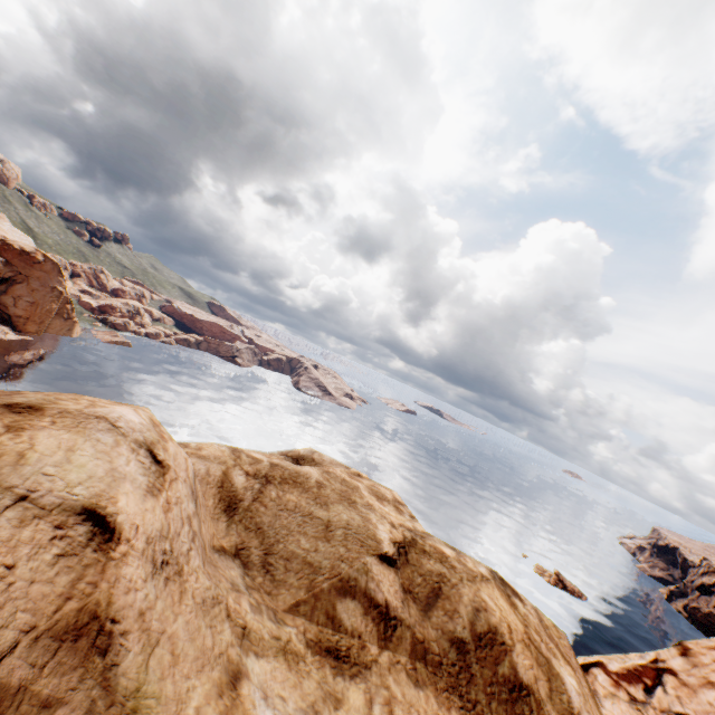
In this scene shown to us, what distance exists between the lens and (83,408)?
10.4 ft

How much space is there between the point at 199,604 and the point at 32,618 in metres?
1.17

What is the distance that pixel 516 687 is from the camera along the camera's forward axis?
337 cm

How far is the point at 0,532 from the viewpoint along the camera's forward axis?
6.25 feet

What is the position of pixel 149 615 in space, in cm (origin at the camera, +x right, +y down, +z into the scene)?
(-133, 164, 228)

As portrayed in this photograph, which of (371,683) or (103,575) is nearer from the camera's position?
(103,575)

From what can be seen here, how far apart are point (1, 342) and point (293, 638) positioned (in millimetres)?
105159

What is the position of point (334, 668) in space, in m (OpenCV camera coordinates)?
(-0.19, 2.59, 2.98)

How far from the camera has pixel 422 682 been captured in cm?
313

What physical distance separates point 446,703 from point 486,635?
872 mm

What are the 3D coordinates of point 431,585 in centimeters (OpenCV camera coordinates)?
(84, 259, 405)

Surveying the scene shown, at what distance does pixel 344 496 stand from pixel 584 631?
83060 millimetres

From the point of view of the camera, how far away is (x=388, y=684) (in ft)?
9.86

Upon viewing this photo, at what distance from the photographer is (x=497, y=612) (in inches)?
156

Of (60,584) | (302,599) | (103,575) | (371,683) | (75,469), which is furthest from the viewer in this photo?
(302,599)

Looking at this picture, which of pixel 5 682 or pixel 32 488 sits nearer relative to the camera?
pixel 5 682

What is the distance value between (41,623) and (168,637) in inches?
30.7

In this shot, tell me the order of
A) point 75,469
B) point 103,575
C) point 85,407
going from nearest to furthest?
point 103,575 → point 75,469 → point 85,407

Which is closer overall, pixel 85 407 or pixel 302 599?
pixel 85 407

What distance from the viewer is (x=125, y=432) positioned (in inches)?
124

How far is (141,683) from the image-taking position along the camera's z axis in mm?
1938

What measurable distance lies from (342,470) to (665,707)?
67.6 metres

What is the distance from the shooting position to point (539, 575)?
251 ft
